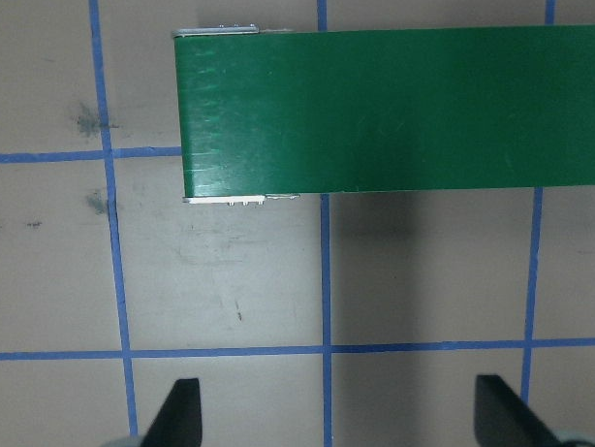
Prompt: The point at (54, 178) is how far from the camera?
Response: Around 50.7 cm.

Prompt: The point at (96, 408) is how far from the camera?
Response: Around 55.4 cm.

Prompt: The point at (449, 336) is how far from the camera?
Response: Around 53.5 cm.

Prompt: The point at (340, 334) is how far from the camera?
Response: Around 53.6 cm.

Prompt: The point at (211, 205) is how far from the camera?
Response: Around 51.1 cm.

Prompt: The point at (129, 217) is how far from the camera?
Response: Around 51.4 cm.

